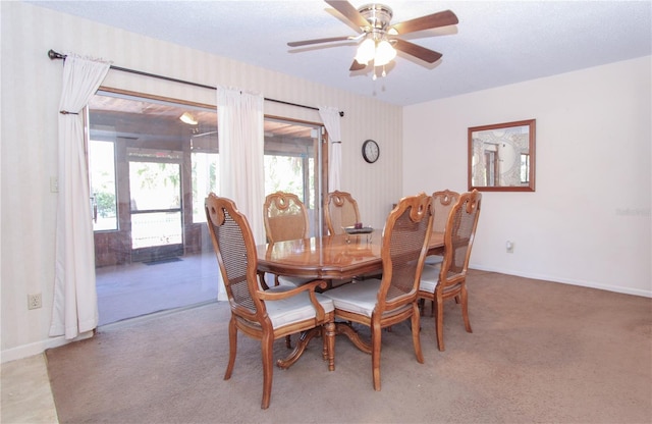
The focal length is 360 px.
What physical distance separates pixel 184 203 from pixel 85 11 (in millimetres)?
1719

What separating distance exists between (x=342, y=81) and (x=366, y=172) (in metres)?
1.37

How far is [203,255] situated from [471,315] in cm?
268

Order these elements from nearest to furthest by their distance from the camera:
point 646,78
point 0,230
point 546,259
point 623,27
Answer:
1. point 0,230
2. point 623,27
3. point 646,78
4. point 546,259

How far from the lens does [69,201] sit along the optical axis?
2.70m

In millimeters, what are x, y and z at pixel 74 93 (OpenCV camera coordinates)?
(-1889, -893, 2725)

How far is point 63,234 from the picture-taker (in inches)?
106

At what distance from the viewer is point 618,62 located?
12.5 ft

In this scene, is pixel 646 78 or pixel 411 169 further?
pixel 411 169

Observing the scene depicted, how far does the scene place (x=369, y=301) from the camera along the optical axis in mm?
2172

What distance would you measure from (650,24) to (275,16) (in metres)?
3.04

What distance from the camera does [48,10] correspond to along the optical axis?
2656 mm

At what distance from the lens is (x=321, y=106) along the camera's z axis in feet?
15.1

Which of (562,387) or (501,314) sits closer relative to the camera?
(562,387)

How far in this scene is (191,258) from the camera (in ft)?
12.3

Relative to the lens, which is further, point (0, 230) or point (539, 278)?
point (539, 278)

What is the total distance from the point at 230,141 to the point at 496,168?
11.3ft

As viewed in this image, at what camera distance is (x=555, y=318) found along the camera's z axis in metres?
3.14

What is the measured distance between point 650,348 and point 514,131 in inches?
113

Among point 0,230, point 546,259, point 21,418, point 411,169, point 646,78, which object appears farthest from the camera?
point 411,169

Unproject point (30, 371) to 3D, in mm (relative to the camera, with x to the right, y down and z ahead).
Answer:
(-1930, 1039, 2361)

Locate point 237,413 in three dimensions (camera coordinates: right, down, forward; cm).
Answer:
(-45, 103, 186)

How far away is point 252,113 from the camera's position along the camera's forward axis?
3.82m
